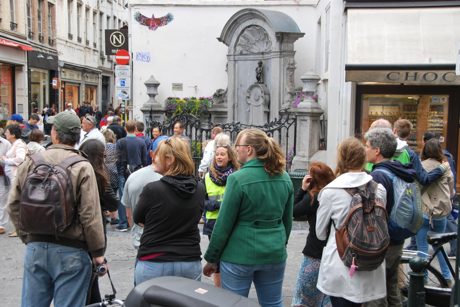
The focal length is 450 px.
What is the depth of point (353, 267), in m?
3.074
